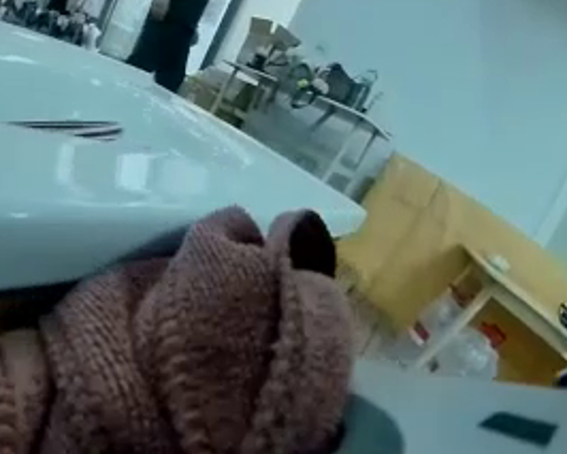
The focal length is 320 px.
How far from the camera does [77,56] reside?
0.284m

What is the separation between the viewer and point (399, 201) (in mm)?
2258

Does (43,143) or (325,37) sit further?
(325,37)

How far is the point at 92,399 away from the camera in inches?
2.37

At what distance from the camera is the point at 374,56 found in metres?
2.305

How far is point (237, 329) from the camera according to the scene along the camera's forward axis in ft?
0.244

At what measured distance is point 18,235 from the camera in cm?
5.3

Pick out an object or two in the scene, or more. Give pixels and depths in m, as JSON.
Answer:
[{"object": "bunched reddish-brown knitted cloth", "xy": [173, 376], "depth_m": 0.069}]

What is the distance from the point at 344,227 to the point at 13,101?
0.310m

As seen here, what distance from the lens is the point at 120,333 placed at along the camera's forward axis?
69 mm

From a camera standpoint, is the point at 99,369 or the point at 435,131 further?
the point at 435,131

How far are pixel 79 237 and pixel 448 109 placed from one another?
252.5cm

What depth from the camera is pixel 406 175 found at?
2.239 metres

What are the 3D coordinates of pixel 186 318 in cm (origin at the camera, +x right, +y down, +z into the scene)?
(-2.0, 2.1, 7.0)

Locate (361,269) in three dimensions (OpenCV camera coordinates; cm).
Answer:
(53.9, 29.4, 238.2)

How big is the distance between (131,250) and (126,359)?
3.7 cm

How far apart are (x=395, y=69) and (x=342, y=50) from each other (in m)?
0.435

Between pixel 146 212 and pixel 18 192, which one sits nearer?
pixel 18 192
